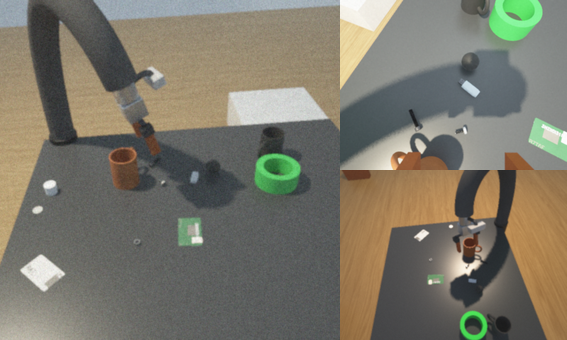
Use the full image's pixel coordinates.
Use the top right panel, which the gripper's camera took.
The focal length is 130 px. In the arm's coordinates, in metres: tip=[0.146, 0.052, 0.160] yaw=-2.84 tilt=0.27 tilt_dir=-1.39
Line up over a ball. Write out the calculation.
Ball: at (470, 61)
Spot straight below the gripper: (455, 143)
Offset right in the image ≈ 0.029 m
Offset up in the image ≈ 0.162 m
Image right, in the arm's axes = (cos(yaw), sin(yaw)) = (cos(-2.84), sin(-2.84)) = (-0.955, -0.297)
Image up, in the arm's axes = (-sin(yaw), cos(yaw)) = (0.297, -0.955)
Move = offset right * image right + offset up * image up = 0.029 * (-0.955, -0.297) + 0.162 * (0.297, -0.955) = (0.020, -0.163) m
Target = tip + move = (0.146, 0.052) + (0.020, -0.163) = (0.166, -0.111) m
Distance to move = sqrt(0.020^2 + (-0.163)^2) = 0.164 m
Lined up to begin with (within 0.02 m)? 0.164 >= 0.02, so no
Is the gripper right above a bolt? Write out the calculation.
Bolt: at (461, 131)
Spot straight below the gripper: (455, 143)
Offset right in the image ≈ 0.012 m
Offset up in the image ≈ 0.024 m
Image right, in the arm's axes = (cos(yaw), sin(yaw)) = (cos(-2.84), sin(-2.84)) = (-0.955, -0.297)
Image up, in the arm's axes = (-sin(yaw), cos(yaw)) = (0.297, -0.955)
Move = offset right * image right + offset up * image up = 0.012 * (-0.955, -0.297) + 0.024 * (0.297, -0.955) = (-0.004, -0.026) m
Target = tip + move = (0.146, 0.052) + (-0.004, -0.026) = (0.142, 0.026) m
Distance to move = sqrt((-0.004)^2 + (-0.026)^2) = 0.026 m
Lined up (within 0.02 m)? 0.026 >= 0.02, so no
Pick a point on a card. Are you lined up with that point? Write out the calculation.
Card: at (549, 138)
Spot straight below the gripper: (455, 143)
Offset right in the image ≈ 0.192 m
Offset up in the image ≈ 0.009 m
Image right, in the arm's axes = (cos(yaw), sin(yaw)) = (cos(-2.84), sin(-2.84)) = (-0.955, -0.297)
Image up, in the arm's axes = (-sin(yaw), cos(yaw)) = (0.297, -0.955)
Move = offset right * image right + offset up * image up = 0.192 * (-0.955, -0.297) + 0.009 * (0.297, -0.955) = (-0.181, -0.066) m
Target = tip + move = (0.146, 0.052) + (-0.181, -0.066) = (-0.035, -0.014) m
Distance to move = sqrt((-0.181)^2 + (-0.066)^2) = 0.193 m
Lined up (within 0.02 m)? 0.193 >= 0.02, so no
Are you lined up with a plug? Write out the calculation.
Plug: at (469, 87)
Spot straight below the gripper: (455, 143)
Offset right in the image ≈ 0.030 m
Offset up in the image ≈ 0.112 m
Image right, in the arm's axes = (cos(yaw), sin(yaw)) = (cos(-2.84), sin(-2.84)) = (-0.955, -0.297)
Image up, in the arm's axes = (-sin(yaw), cos(yaw)) = (0.297, -0.955)
Move = offset right * image right + offset up * image up = 0.030 * (-0.955, -0.297) + 0.112 * (0.297, -0.955) = (0.005, -0.116) m
Target = tip + move = (0.146, 0.052) + (0.005, -0.116) = (0.151, -0.064) m
Distance to move = sqrt(0.005^2 + (-0.116)^2) = 0.116 m
Lined up (within 0.02 m)? 0.116 >= 0.02, so no
